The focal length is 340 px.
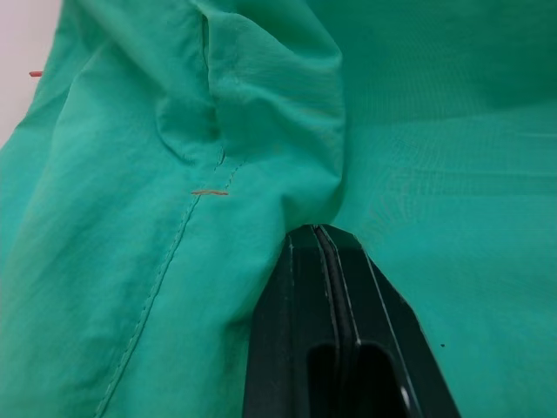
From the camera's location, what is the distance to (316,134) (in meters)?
0.093

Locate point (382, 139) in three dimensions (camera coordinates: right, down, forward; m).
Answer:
(0.033, -0.021, 0.106)

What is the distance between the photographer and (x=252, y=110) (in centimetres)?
9.3

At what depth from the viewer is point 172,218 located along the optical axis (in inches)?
3.33

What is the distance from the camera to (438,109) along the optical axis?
0.349ft

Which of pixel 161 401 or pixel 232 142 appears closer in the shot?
pixel 161 401

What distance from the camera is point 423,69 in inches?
4.20

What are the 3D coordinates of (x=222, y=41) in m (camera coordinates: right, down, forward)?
(-0.015, -0.045, 0.091)

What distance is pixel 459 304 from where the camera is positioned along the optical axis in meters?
0.080

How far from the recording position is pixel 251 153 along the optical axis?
9.7 centimetres

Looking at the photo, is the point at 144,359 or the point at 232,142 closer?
the point at 144,359

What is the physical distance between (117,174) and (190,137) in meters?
0.023

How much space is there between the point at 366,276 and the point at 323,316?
0.014 metres

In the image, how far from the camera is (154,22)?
0.333ft

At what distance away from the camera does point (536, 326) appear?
0.244 ft

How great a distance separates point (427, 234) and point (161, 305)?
0.069 metres

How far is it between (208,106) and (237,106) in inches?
0.40

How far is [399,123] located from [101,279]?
0.094 metres

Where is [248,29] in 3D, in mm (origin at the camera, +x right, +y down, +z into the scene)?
(-8, -48, 91)

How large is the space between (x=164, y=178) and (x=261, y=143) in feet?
0.093
